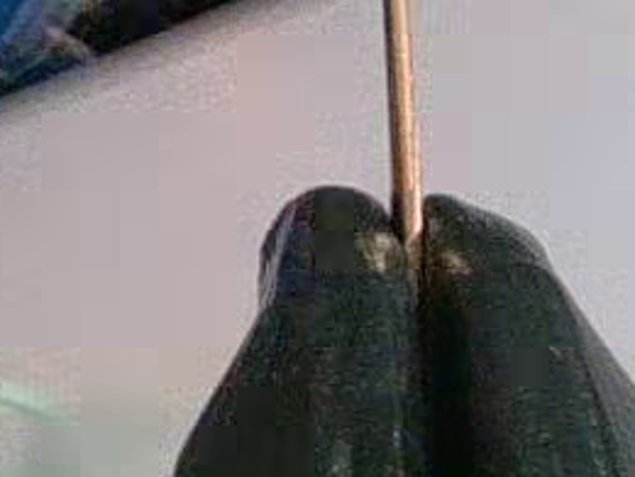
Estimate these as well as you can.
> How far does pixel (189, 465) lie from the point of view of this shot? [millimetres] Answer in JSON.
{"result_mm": 66}
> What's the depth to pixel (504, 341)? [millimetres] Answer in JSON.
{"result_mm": 70}
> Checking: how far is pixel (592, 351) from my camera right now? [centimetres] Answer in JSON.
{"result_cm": 7.1}
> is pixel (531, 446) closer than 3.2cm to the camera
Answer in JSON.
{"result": false}
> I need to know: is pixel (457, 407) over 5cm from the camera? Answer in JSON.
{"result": true}
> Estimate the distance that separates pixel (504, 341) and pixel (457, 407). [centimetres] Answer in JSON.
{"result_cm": 0.6}
